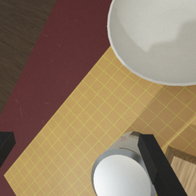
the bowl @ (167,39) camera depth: 24.7 cm
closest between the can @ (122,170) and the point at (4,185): the can @ (122,170)
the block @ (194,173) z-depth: 17.5 cm
